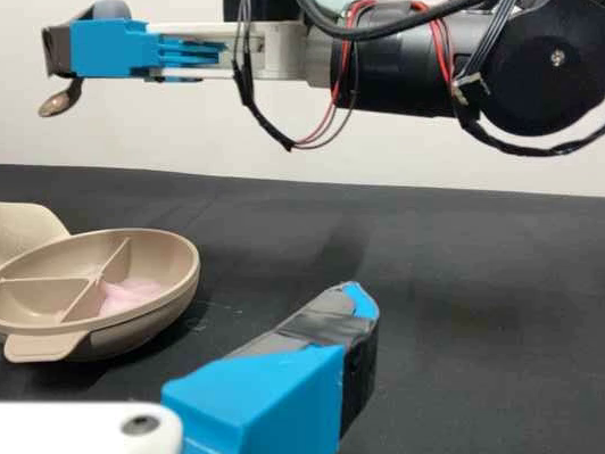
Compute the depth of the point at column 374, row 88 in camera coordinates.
32.3 cm
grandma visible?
nope
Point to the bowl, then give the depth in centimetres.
column 168, row 257, 47.9 cm
